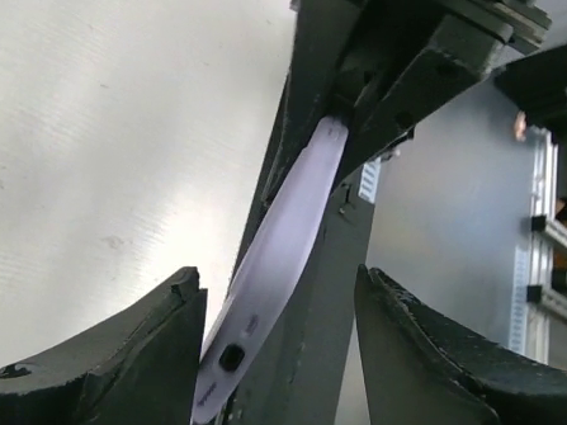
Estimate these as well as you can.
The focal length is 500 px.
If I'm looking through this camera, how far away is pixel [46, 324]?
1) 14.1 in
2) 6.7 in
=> 1
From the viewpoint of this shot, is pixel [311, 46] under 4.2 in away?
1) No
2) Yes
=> 1
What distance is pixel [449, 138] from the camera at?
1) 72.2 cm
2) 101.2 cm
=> 1
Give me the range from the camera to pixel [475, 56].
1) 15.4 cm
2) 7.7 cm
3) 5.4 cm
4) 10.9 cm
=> 1
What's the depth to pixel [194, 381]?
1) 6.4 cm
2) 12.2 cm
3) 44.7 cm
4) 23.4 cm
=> 2
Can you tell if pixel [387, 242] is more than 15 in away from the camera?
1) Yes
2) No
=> 1
